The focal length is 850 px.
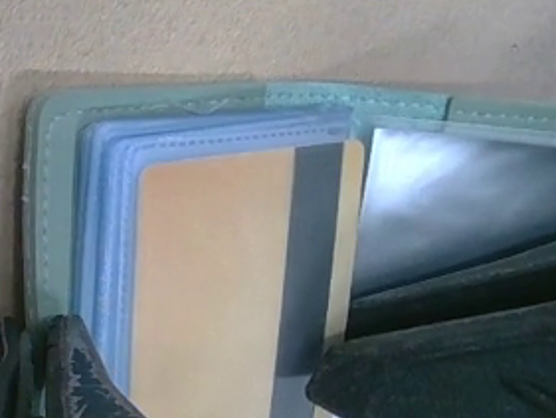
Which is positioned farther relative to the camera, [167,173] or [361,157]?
[361,157]

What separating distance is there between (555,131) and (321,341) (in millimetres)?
65

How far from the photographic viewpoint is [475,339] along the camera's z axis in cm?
17.1

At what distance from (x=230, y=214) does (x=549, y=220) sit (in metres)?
0.074

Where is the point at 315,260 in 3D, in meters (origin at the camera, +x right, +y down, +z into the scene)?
(0.007, 0.011, 0.181)

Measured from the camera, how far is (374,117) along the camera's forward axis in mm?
184

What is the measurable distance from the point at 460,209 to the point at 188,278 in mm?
65

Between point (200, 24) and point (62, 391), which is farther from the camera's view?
point (200, 24)

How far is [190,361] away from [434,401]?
0.048 meters

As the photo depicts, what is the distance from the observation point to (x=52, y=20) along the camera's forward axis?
0.139 meters

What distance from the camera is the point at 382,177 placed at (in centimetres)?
18.9

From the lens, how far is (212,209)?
0.161 meters

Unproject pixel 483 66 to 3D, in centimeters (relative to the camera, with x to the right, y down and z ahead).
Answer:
(5.2, -3.7, 23.9)

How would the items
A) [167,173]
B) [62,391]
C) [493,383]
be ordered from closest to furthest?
[62,391] → [167,173] → [493,383]

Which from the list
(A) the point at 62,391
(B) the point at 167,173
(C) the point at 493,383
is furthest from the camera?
(C) the point at 493,383

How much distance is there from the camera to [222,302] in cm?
16.9

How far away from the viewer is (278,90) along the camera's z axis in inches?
7.04

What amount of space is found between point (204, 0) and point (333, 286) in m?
0.066

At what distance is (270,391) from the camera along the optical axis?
0.184 meters

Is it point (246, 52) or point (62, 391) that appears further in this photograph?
point (246, 52)

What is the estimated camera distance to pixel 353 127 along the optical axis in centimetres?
18.0

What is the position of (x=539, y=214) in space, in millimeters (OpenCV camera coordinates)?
(54, 1, 199)
